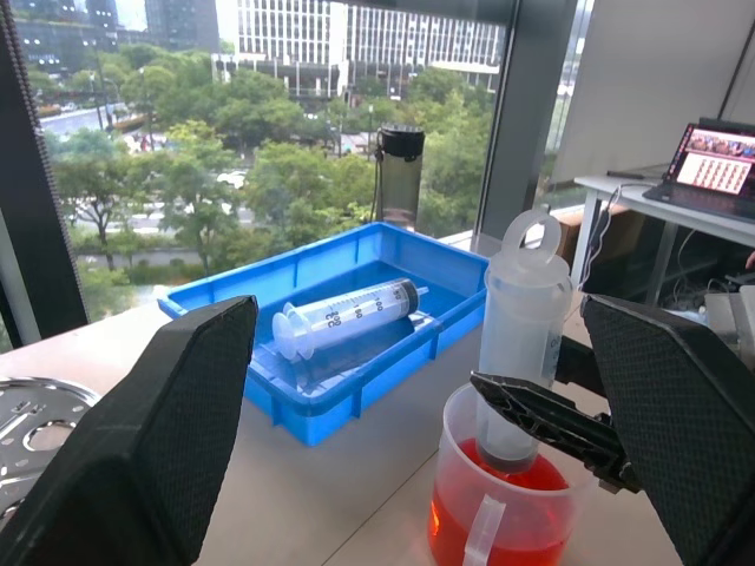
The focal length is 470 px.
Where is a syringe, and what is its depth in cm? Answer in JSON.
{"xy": [304, 329], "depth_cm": 42.3}
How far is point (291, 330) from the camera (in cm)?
42.1
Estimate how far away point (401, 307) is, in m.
0.474
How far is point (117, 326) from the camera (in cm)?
45.5
